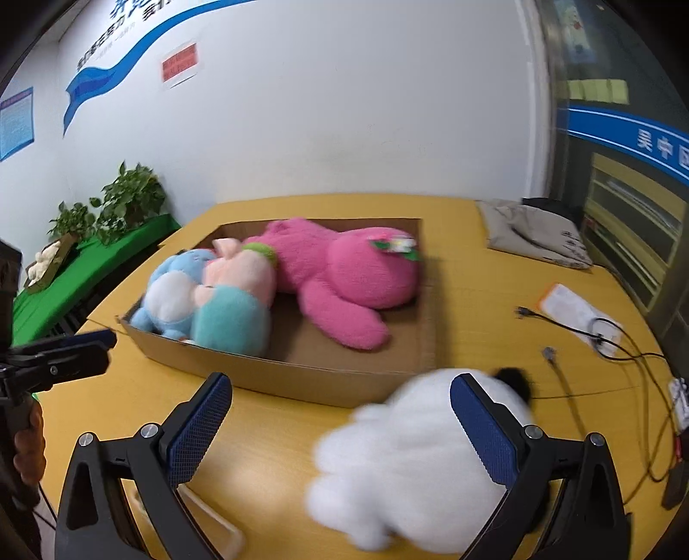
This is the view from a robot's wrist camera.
A string stretched from the point at (176, 198) to the point at (271, 437) would measure 130.2 cm.
The point at (392, 81) has a depth from the camera of 64.0 cm.
Along the camera's viewing axis, the point at (401, 170) is 83.7 cm out.
A string stretched from the point at (224, 150) to the point at (401, 170) would measure 72.4 cm.
